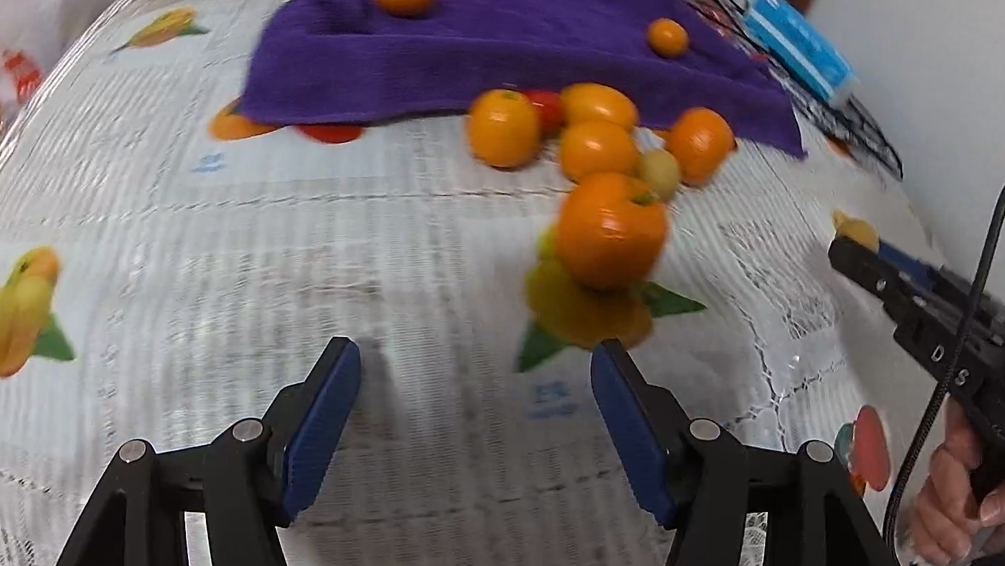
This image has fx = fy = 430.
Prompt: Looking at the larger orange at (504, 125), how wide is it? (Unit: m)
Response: That'd be about 0.031 m.

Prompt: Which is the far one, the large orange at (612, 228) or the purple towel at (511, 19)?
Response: It would be the purple towel.

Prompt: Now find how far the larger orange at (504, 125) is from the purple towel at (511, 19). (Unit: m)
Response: Looks like 0.167 m.

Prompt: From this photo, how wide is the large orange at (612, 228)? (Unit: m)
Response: It measures about 0.038 m.

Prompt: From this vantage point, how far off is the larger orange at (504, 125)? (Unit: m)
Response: 0.172 m, roughly.

